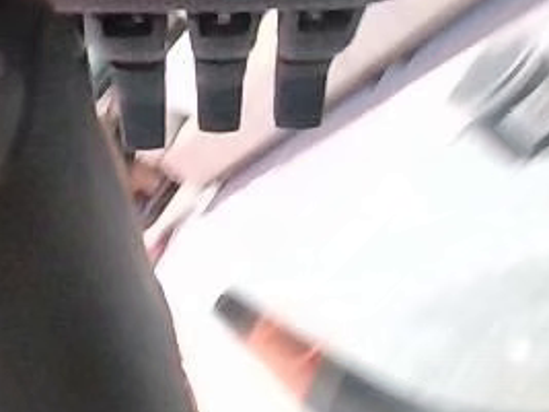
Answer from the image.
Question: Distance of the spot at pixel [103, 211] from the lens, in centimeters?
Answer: about 6.6 cm

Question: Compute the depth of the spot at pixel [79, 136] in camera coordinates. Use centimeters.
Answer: about 6.2 cm

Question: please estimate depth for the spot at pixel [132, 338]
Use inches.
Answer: about 2.9 in

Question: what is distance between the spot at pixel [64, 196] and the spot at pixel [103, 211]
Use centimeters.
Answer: about 0.7 cm

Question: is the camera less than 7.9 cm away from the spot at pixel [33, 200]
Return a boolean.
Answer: true

